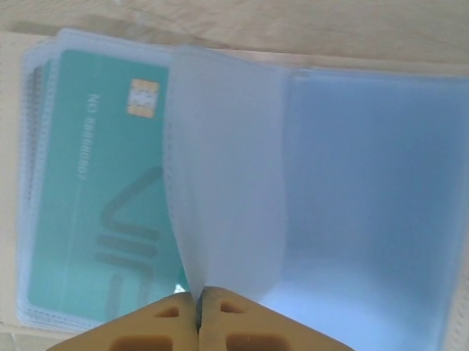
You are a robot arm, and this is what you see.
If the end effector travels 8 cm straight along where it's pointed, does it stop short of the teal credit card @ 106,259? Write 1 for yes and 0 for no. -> 0
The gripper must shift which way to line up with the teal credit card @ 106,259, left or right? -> The teal credit card @ 106,259 is positioned to the gripper's left.
